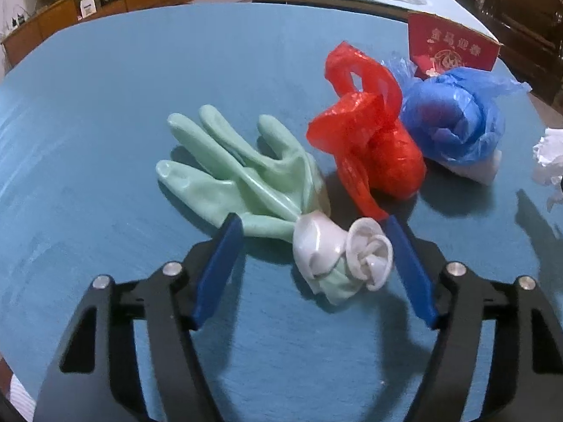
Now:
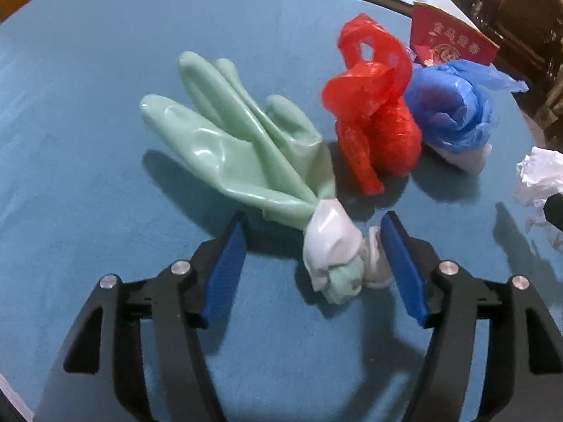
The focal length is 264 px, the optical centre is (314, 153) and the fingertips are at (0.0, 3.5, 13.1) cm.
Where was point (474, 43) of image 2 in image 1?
[475, 45]
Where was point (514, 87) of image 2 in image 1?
[516, 89]
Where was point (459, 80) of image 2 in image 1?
[457, 91]
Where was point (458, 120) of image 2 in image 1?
[460, 134]
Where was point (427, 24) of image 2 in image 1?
[425, 32]
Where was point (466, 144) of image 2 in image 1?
[470, 158]
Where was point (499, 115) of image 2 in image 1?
[504, 121]
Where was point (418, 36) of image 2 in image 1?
[416, 46]
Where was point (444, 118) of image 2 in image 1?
[445, 134]
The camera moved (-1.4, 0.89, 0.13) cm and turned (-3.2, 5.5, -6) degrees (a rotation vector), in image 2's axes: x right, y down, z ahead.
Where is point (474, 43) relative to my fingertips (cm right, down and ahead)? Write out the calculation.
In image 1: (475, 45)
Lens distortion: noticeable, but triangulation still works here
Corrected for the turn = (475, 45) rotated by (3.2, -5.5, 6) degrees = (456, 50)
Shift in x = 456 - 474 = -18 px
Pixels from centre = 456 - 314 = 142 px
Depth = (focal length · move right - pixels from centre · move ahead) / shift = (264 · (-1.4) - 142 · 0.13) / (-18) = (-369.6 - 18.46) / (-18) = -388.06 / (-18) = 21.6 cm
Right of the camera ≈ 16.3 cm
Down from the camera ≈ -11.1 cm
From the fingertips = (right, down, depth) - fingertips = (16.3, -11.1, 21.6) - (0.0, 3.5, 13.1) = (16.3, -14.6, 8.5) cm
If I closed now, would that point be between the fingertips? no
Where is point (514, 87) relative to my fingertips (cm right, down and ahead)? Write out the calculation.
In image 1: (516, 89)
Lens distortion: too large to triangulate
Estimated depth ≈ 13.8 cm
Right of the camera ≈ 13.7 cm
Down from the camera ≈ -4.5 cm
From the fingertips = (right, down, depth) - fingertips = (13.7, -4.5, 13.8) - (0.0, 3.5, 13.1) = (13.7, -8.0, 0.7) cm
If I closed now, would that point be between the fingertips? no
